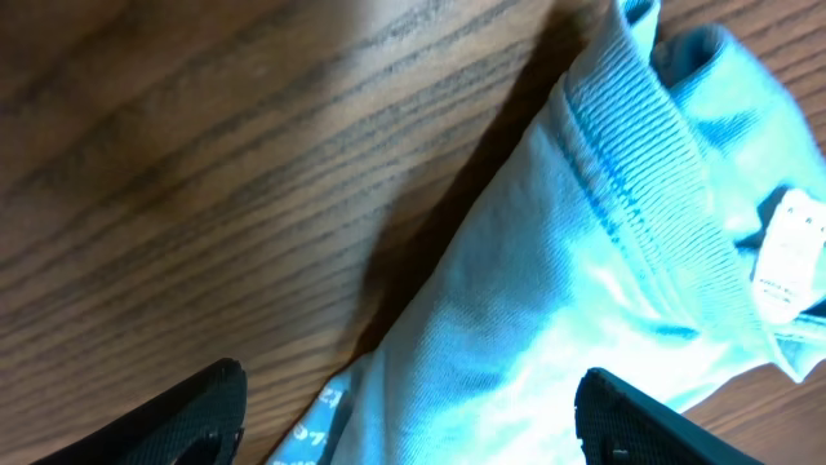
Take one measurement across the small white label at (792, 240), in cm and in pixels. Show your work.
Actual size ≈ 4.0 cm
Opposite edges: (774, 323), (804, 192)
Size in the image = √((804 - 774)² + (323 - 192)²) = 134 px
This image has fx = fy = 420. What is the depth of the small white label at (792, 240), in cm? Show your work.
Distance = focal length · actual size / size in the image = 420 · 4.0 / 134 = 12.5 cm
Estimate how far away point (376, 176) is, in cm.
12.3
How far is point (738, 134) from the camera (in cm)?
10.4
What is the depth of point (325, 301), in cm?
14.2
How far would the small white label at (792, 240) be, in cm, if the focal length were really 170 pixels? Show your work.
Distance = focal length · actual size / size in the image = 170 · 4.0 / 134 = 5.1 cm
